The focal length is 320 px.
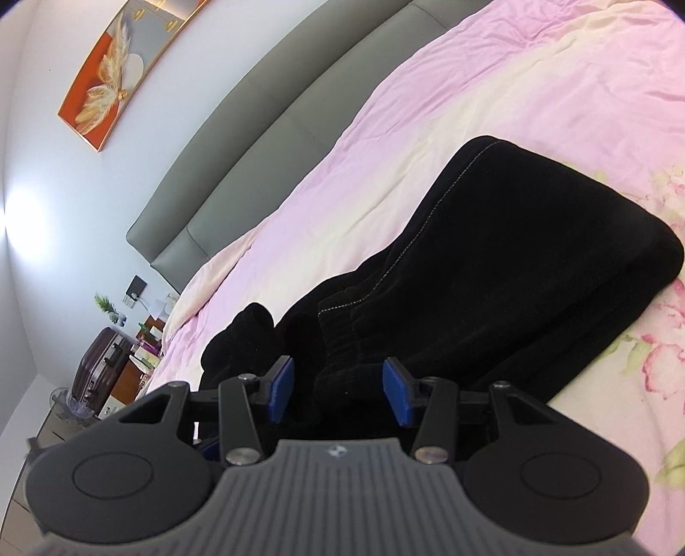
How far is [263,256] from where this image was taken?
79.4 centimetres

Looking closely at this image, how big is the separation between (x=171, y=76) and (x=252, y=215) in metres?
0.797

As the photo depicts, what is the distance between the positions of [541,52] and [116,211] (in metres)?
1.848

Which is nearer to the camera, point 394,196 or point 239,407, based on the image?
point 239,407

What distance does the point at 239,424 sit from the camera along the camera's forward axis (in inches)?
2.66

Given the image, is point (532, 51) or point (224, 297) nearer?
point (532, 51)

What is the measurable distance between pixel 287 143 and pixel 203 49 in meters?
0.645

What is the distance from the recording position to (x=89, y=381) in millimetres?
1473

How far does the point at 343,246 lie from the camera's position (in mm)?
496

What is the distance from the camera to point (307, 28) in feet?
3.052

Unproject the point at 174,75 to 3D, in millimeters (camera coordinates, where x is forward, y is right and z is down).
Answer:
(1064, -751, -949)

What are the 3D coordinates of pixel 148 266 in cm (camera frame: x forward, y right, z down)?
(154.1, -106.2, -11.8)

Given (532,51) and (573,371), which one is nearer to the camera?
(573,371)

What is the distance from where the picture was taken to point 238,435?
6.3 cm

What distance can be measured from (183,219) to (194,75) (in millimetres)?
665

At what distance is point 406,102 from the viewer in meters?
0.681

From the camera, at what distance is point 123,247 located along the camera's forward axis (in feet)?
4.847

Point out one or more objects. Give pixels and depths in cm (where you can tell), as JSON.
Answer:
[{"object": "dark suitcase", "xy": [103, 368], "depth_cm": 150.0}, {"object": "ribbed cuff", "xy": [343, 338]}, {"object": "pink bedspread", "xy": [428, 141], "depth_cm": 50.1}, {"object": "black pants", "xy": [514, 265]}, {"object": "grey padded headboard", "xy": [274, 124], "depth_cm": 110.3}, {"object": "cluttered nightstand", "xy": [146, 338], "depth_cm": 161.1}]
